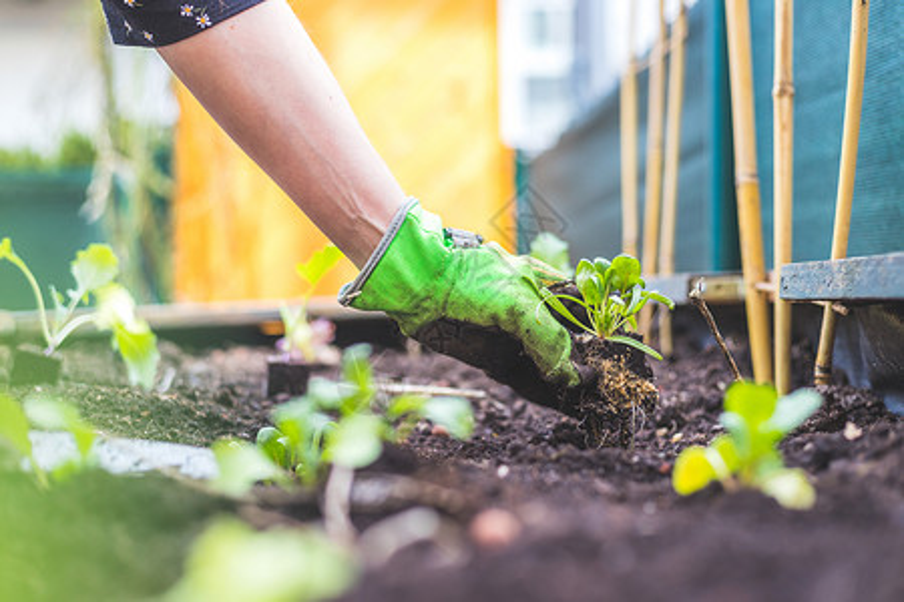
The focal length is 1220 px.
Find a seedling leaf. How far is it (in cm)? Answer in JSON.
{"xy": [137, 354], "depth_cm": 105.4}
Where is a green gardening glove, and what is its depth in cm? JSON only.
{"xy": [471, 306], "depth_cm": 89.1}
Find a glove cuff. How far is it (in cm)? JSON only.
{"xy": [406, 263], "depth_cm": 88.5}
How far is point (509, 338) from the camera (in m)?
0.916
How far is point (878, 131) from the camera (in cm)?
97.8
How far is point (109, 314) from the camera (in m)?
1.030
